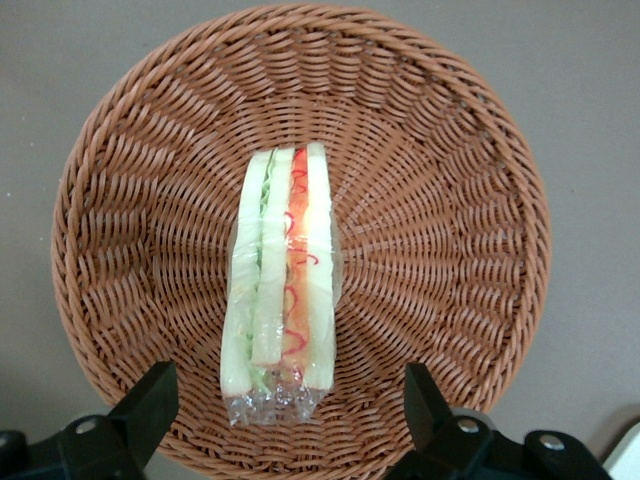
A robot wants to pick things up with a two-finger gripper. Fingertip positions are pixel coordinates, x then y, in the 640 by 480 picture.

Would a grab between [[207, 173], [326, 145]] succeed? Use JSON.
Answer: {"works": false, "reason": "slips"}

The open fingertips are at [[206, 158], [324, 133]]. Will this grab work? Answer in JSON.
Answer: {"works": false, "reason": "slips"}

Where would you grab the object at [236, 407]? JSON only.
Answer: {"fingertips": [[193, 302], [366, 286]]}

